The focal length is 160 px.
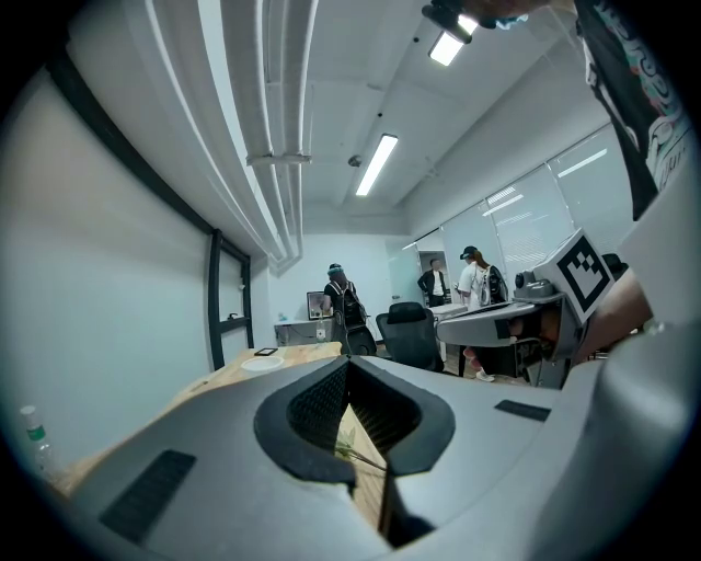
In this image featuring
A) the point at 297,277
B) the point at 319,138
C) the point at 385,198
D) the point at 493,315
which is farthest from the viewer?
the point at 385,198

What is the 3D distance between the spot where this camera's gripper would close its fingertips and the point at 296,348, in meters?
1.204

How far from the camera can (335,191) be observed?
317.8 centimetres

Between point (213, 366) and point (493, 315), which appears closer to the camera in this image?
point (493, 315)

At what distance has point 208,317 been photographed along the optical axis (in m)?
1.123

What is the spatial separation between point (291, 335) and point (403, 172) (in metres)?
3.670

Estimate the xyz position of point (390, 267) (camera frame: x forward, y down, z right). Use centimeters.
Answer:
(369.0, -25.1, 97.1)

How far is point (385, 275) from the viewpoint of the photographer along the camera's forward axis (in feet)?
11.907

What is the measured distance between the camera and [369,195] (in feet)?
11.426

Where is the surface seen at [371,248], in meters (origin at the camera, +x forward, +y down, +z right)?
(3.648, -0.692, 0.538)

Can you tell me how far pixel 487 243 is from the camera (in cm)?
208.8

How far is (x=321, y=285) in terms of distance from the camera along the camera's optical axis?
10.703 feet

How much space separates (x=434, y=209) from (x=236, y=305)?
382.0cm

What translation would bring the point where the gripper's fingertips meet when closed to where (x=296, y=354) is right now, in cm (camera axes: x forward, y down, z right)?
(91.0, 45.2, -35.2)

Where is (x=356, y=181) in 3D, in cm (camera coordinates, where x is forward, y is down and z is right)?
(298.6, -193.1, 17.1)

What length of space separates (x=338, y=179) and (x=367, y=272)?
1967 mm

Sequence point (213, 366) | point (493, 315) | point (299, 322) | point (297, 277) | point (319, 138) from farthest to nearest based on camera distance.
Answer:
point (297, 277) > point (299, 322) > point (319, 138) > point (213, 366) > point (493, 315)

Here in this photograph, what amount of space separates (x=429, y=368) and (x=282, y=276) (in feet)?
9.386

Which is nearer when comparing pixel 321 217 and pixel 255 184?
pixel 255 184

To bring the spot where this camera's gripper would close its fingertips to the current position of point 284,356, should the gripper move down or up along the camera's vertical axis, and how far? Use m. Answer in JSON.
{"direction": "down", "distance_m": 0.454}

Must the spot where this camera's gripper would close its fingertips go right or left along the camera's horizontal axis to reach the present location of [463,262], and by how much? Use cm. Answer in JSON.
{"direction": "right", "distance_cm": 206.3}

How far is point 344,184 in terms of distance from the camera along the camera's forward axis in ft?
9.891

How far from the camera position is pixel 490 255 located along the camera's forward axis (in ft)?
6.810

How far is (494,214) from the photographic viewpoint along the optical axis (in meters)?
1.892

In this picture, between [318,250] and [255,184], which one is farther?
[318,250]

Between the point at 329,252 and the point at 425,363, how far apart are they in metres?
2.739

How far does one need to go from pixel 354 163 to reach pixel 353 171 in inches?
27.74
